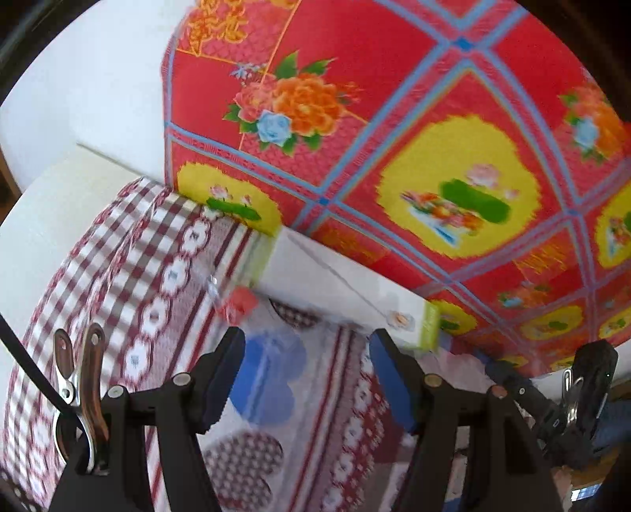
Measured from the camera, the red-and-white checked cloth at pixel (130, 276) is 17.6 centimeters away.
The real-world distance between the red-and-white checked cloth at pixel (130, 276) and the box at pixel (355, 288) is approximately 20.6 centimeters.
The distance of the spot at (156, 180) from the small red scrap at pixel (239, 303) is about 15.9 centimeters.
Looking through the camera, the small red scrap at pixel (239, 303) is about 18.9 centimeters away.
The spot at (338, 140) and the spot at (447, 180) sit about 6.9 centimeters from each other.
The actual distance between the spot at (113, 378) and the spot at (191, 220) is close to 16.7 centimeters.
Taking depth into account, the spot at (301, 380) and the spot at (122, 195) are 26.4 centimeters apart.
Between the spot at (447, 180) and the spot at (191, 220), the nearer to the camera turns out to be the spot at (447, 180).
